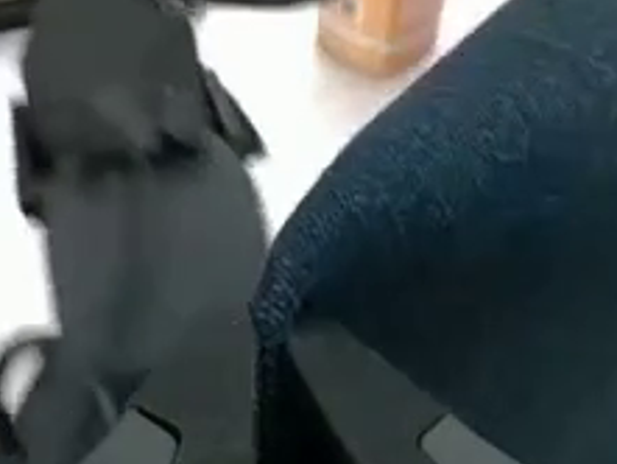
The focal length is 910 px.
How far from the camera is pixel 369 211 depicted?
0.11 metres

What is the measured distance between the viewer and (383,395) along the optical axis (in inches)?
3.18

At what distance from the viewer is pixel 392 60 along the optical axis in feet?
2.07

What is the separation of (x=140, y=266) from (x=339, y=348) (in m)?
0.16

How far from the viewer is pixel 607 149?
119mm

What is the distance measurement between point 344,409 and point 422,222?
38 millimetres

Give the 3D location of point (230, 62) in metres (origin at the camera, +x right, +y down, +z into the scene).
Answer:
(-0.060, -0.127, 0.673)

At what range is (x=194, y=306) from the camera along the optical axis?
0.793 ft

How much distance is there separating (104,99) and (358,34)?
34.5 centimetres

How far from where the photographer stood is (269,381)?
89 millimetres

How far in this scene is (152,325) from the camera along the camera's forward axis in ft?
0.78

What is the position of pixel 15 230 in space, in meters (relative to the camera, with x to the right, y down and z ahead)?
(-0.188, -0.001, 0.558)

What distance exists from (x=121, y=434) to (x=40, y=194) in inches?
9.27

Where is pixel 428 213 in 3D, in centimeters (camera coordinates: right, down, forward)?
(1.3, -0.2, 11.0)

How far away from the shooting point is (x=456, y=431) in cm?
7.5

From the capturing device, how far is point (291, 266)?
0.10m
